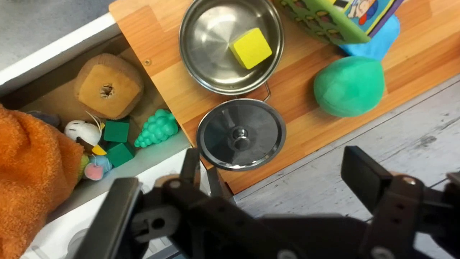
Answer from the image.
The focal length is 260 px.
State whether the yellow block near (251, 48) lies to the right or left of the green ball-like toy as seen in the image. left
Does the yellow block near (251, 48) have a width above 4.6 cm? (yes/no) no
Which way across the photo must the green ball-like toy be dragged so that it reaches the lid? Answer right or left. left
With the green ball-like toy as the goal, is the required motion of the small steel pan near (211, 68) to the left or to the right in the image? right
